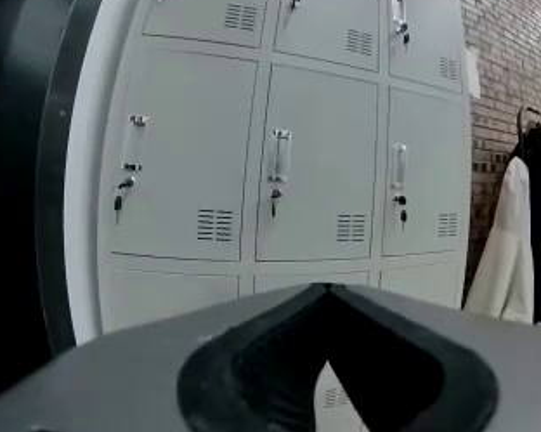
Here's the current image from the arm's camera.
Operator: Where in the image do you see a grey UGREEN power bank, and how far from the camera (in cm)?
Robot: There isn't a grey UGREEN power bank in this view.
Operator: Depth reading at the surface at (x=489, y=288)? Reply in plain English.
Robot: That's 85.4 cm.
